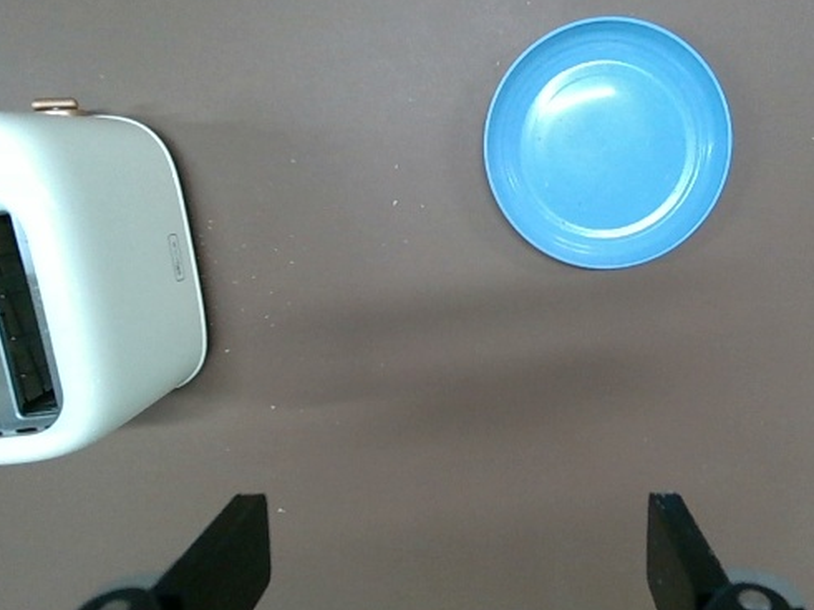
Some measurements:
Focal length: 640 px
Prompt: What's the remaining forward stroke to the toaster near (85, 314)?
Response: ~23 cm

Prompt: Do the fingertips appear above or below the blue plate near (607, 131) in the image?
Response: Below

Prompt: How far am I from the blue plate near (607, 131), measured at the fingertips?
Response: ~41 cm

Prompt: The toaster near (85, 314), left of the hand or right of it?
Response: Left

